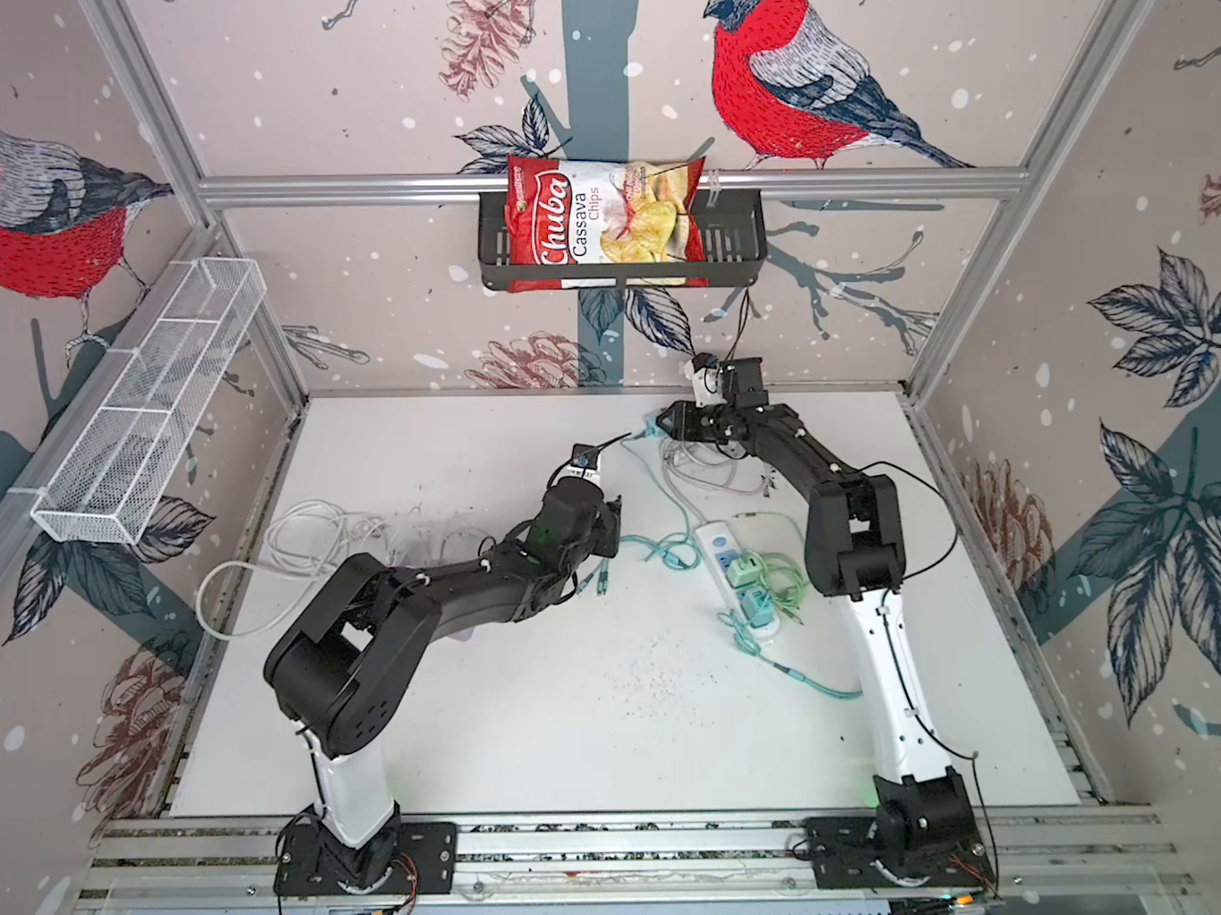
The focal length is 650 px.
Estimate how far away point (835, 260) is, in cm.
110.1
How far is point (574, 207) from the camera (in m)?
0.903
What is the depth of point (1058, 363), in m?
0.937
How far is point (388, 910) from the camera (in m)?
0.712
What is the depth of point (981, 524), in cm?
109.9
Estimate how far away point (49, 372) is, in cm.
71.7
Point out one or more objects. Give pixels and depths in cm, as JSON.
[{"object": "red cassava chips bag", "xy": [559, 210], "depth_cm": 90.7}, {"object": "white wire mesh shelf", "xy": [150, 398], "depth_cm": 80.7}]
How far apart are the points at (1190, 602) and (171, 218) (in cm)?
138.2
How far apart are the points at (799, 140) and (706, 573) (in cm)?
65.5
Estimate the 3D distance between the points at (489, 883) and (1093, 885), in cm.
67.4
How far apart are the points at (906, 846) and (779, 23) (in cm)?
97.6
